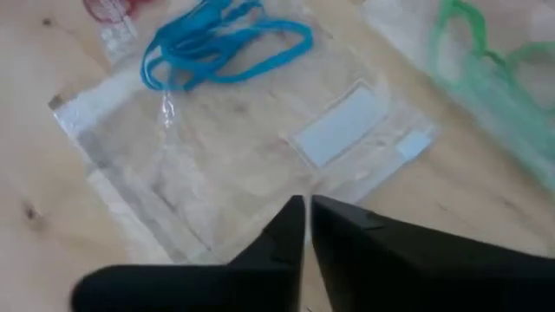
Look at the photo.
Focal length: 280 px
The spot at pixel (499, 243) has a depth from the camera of 4.7 in.
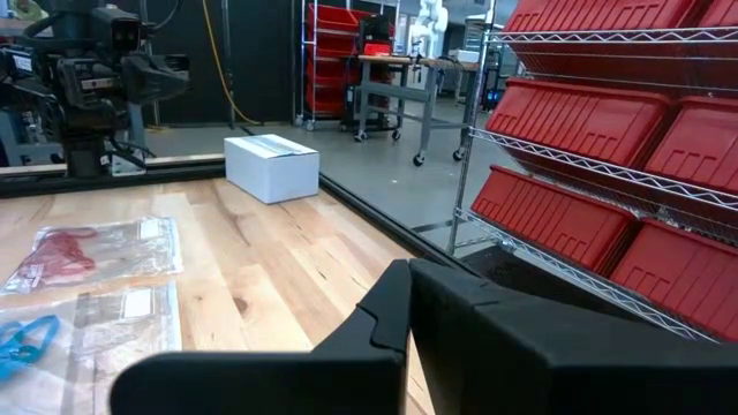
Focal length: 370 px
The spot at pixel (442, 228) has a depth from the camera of 88.2 in.
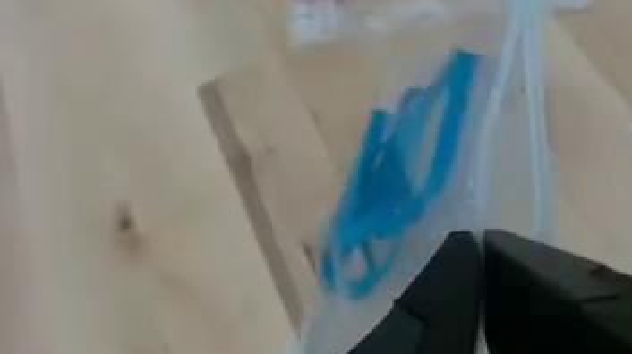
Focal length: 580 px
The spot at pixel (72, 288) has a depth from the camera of 10.5 in.
